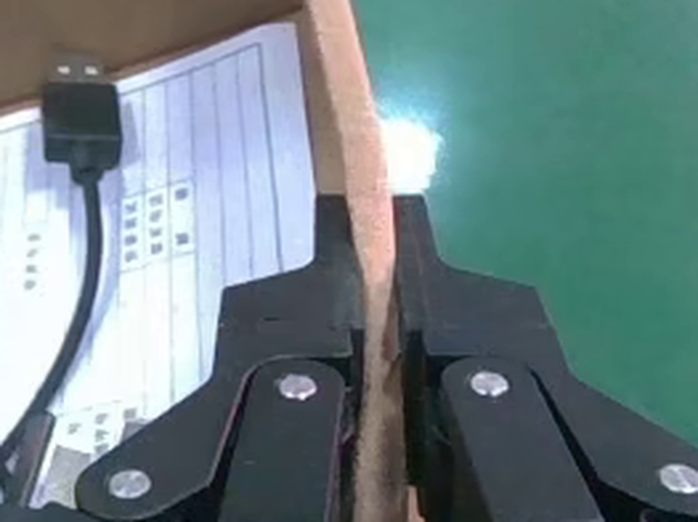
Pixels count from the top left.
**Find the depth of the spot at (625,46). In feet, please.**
6.1

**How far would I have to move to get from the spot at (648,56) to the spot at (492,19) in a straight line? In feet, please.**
0.8

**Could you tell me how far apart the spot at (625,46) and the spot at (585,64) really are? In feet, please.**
0.3

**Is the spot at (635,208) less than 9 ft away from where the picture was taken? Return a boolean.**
true

